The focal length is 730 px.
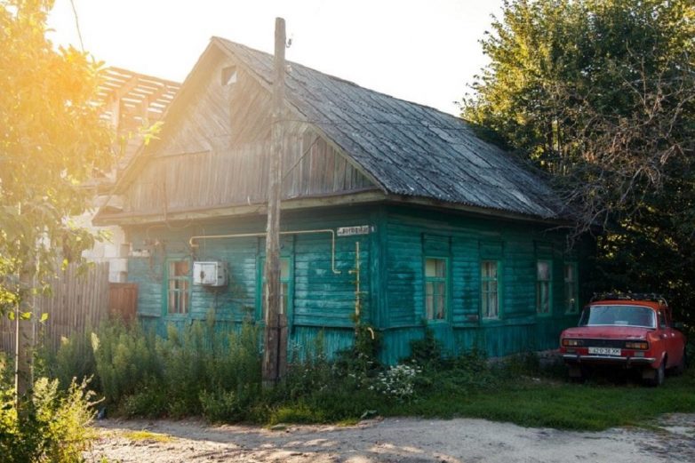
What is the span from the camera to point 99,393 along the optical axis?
1305 cm

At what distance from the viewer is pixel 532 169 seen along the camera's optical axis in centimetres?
2070

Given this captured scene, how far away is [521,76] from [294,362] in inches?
515

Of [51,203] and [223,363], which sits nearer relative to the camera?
[51,203]

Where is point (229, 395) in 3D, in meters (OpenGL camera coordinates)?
(-1.78, -2.47, -11.09)

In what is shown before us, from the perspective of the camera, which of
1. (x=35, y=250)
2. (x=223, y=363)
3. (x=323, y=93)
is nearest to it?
(x=35, y=250)

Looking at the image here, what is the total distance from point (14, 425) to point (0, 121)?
10.1 feet

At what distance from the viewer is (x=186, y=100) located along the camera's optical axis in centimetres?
1712

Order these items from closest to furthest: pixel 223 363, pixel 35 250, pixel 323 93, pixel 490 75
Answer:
pixel 35 250
pixel 223 363
pixel 323 93
pixel 490 75

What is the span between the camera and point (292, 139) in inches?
568

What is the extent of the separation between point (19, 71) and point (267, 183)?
29.1 ft

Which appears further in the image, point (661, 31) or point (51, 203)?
point (661, 31)

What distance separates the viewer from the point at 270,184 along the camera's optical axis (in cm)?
1143

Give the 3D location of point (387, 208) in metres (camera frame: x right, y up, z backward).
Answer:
(0.72, 0.42, -13.45)

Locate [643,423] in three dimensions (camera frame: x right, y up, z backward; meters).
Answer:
(4.16, -2.71, -10.34)

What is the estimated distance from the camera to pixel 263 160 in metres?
15.2

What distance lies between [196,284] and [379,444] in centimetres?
856

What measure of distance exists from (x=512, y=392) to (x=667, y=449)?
3874 millimetres

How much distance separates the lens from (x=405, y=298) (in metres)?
13.8

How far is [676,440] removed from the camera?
9344 millimetres

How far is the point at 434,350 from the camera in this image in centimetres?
1386

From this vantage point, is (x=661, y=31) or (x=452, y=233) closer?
(x=452, y=233)

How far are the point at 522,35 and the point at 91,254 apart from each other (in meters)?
15.2
